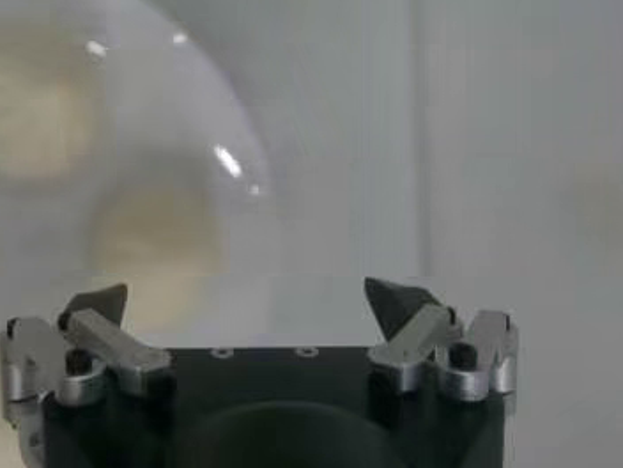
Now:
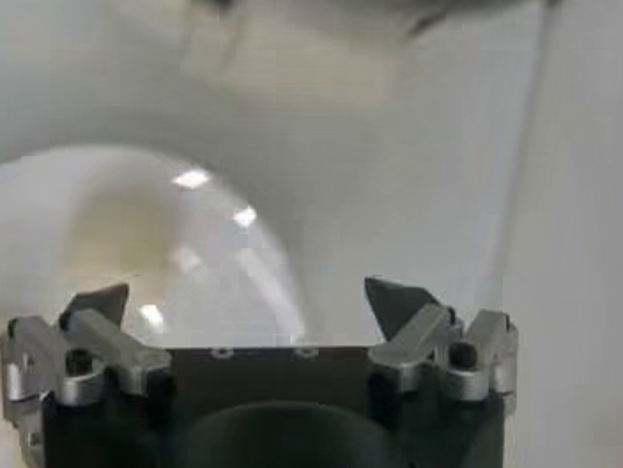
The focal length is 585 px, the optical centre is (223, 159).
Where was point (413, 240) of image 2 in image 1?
[347, 75]
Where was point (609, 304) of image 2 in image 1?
[545, 91]
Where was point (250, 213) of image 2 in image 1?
[186, 38]
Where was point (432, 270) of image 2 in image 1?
[371, 106]
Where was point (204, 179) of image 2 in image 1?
out of view
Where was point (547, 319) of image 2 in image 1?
[487, 131]
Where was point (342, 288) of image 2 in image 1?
[292, 132]
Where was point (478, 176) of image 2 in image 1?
[391, 6]
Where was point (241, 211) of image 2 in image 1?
[175, 36]
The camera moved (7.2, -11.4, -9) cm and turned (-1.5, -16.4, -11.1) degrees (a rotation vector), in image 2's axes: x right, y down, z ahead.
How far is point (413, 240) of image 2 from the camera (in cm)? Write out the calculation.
In image 1: (347, 75)
Lens distortion: small
With the camera's turn undone = (347, 75) rotated by (1.5, 16.4, 11.1) degrees = (557, 95)
Shift in y = 95 − 240 = -145 px
Pixels from centre = 95 − 159 = -64 px
Depth = (focal length × move down − pixels from centre × move ahead) / shift = (585 × (-11.4) − (-64) × (-9)) / (-145) = (-6669 − 576) / (-145) = -7245 / (-145) = 50.0 cm
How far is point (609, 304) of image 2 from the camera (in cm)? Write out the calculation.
In image 1: (545, 91)
Lens distortion: small
With the camera's turn undone = (545, 91) rotated by (1.5, 16.4, 11.1) degrees = (825, 155)
Shift in x = 825 − 609 = 216 px
Pixels from centre = 825 − 223 = 602 px
Depth = (focal length × move right − pixels from centre × move ahead) / shift = (585 × 7.2 − 602 × (-9)) / 216 = (4212 − (-5418)) / 216 = 9630 / 216 = 44.6 cm
